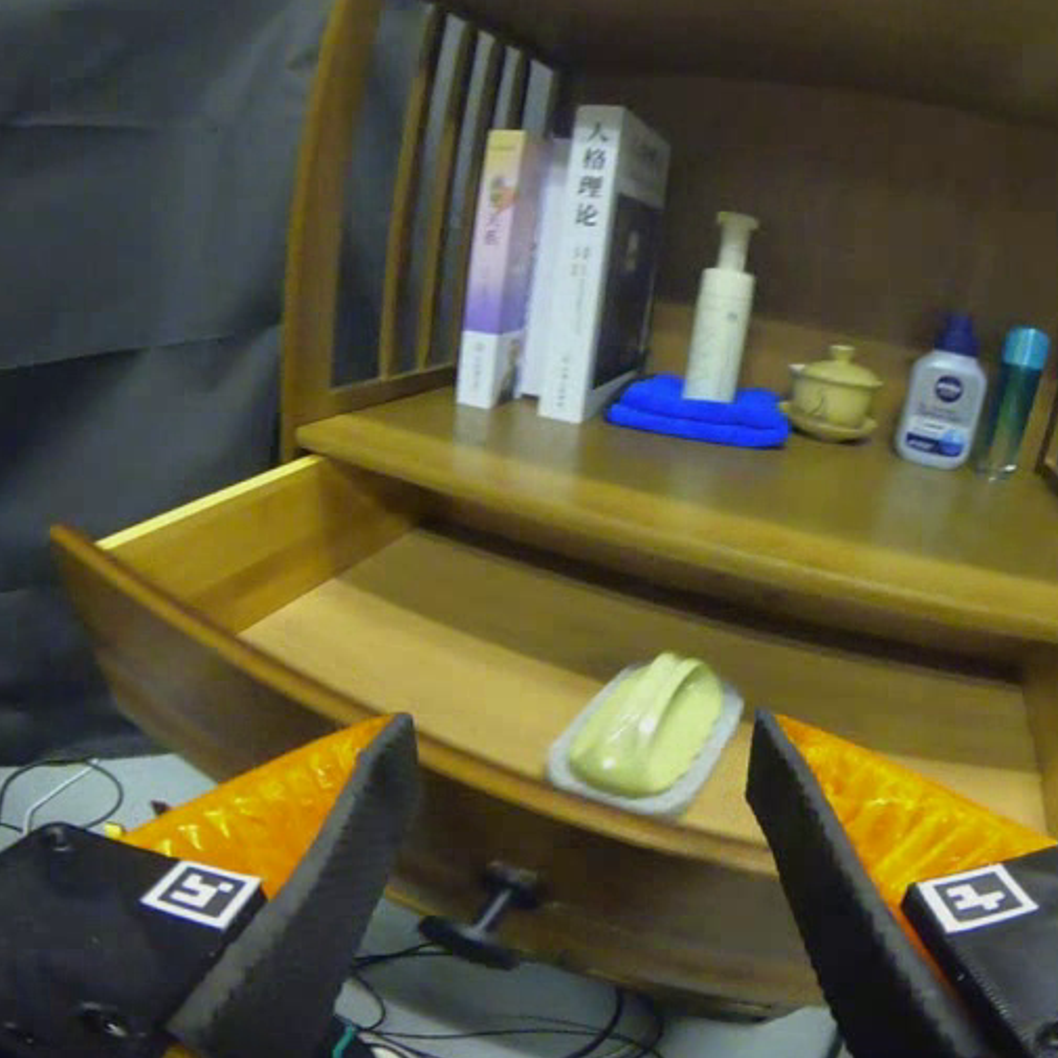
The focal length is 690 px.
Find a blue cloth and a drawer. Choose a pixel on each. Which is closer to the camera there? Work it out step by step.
Blue cloth: pixel (740, 422), depth ≈ 49.8 cm
Drawer: pixel (302, 610), depth ≈ 40.5 cm
Compare the depths: 40.5 < 49.8
Answer: drawer
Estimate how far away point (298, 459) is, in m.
0.41
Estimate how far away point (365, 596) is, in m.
0.43
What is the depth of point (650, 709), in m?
0.30
